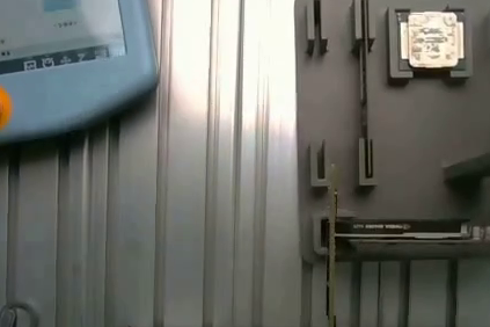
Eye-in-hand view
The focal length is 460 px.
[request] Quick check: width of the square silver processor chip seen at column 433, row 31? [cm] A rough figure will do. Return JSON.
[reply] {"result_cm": 4}
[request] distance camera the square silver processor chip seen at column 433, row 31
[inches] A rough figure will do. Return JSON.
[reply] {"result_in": 14}
